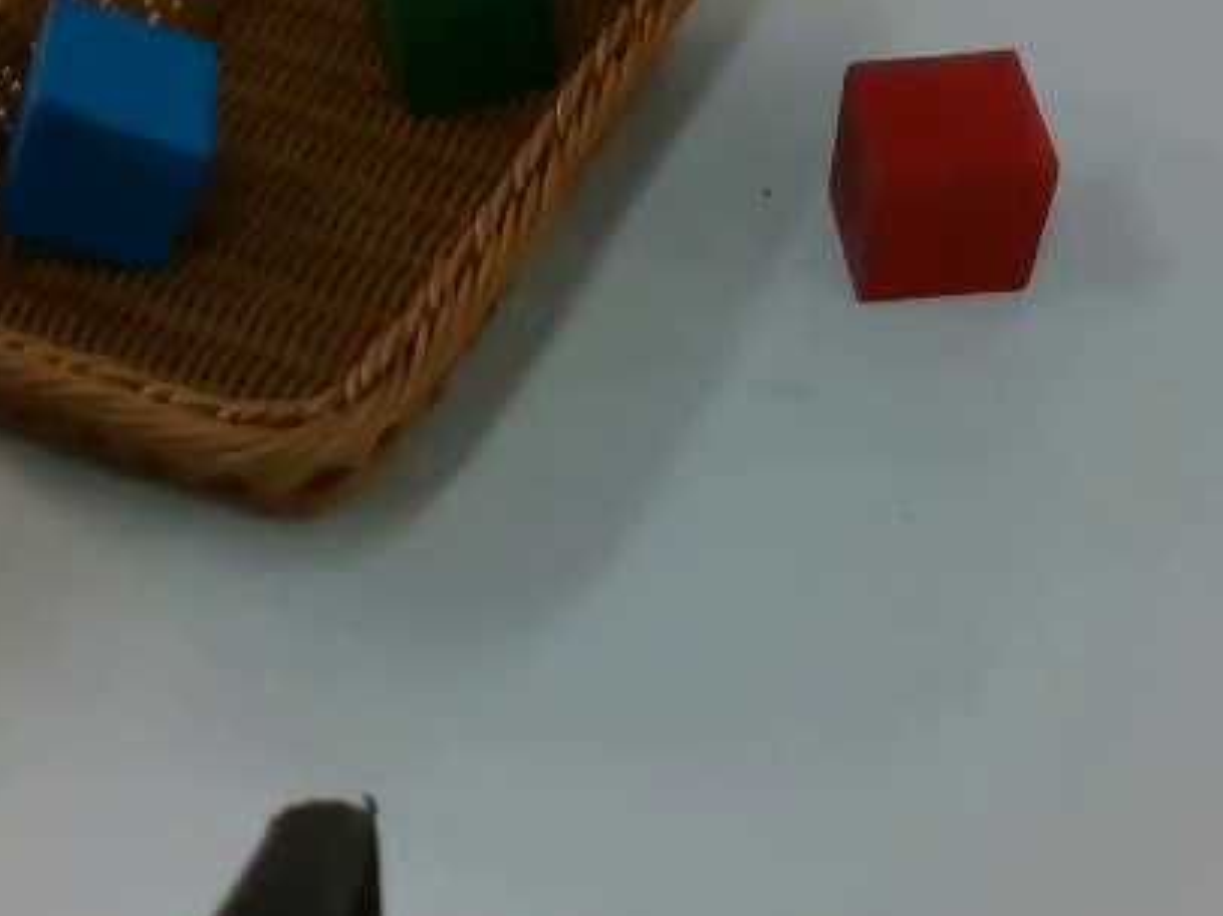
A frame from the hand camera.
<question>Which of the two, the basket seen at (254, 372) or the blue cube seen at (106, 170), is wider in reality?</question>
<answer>basket</answer>
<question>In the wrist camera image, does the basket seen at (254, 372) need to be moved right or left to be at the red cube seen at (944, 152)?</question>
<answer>right</answer>
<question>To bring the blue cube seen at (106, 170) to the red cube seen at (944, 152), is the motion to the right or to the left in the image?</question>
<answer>right</answer>
